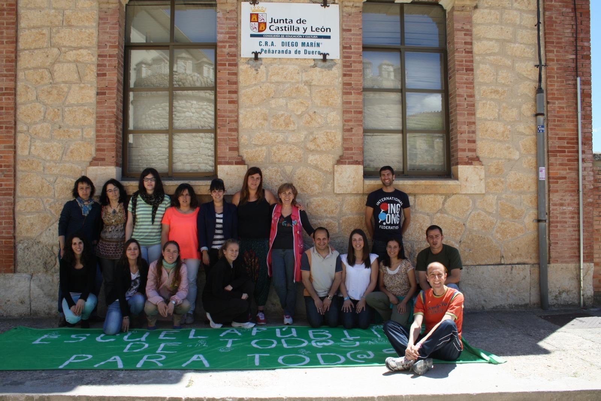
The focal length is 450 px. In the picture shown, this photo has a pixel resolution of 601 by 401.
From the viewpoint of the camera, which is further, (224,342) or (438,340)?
(224,342)

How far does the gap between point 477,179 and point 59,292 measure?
569cm

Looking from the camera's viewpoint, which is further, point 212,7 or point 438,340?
point 212,7

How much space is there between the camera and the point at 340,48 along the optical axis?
6.44 metres

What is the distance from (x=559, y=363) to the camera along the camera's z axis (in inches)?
168

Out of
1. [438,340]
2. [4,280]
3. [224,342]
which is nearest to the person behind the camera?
[438,340]

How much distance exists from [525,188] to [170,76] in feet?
17.8

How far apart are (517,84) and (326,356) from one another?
4.85 meters

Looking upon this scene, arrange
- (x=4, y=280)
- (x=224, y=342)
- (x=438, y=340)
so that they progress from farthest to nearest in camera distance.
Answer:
(x=4, y=280) → (x=224, y=342) → (x=438, y=340)

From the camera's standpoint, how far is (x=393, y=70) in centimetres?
689

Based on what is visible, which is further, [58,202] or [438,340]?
[58,202]

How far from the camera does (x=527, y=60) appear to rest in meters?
6.64

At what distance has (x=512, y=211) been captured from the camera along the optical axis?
6.52 metres

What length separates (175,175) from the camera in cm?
656

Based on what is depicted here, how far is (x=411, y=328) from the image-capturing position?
416 centimetres

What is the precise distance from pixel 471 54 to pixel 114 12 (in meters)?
5.11

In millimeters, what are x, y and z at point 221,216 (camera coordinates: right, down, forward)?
(-999, 197, 5723)

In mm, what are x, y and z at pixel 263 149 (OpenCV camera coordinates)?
(-508, -707, 6289)

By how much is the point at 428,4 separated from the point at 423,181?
9.27 ft

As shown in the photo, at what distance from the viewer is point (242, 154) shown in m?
6.28

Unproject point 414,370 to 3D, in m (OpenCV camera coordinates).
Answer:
(0.99, 1.48, 3.95)

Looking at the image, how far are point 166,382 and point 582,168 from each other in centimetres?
624

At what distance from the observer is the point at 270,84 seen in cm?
635
